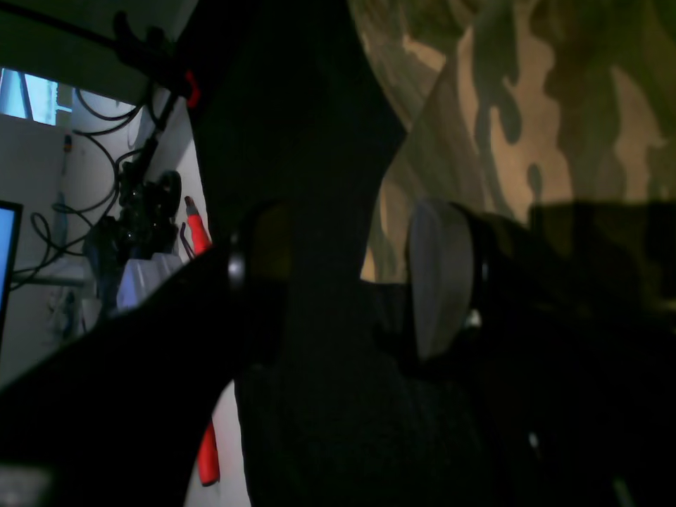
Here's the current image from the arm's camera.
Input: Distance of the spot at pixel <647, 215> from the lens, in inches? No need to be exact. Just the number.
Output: 5
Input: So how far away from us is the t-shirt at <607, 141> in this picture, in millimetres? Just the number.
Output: 125
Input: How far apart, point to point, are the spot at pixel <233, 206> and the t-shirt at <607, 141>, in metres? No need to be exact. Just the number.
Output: 0.35
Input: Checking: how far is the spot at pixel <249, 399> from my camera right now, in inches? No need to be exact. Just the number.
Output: 14
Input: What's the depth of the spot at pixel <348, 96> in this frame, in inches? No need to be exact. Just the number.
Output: 11
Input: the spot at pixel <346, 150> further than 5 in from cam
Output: yes
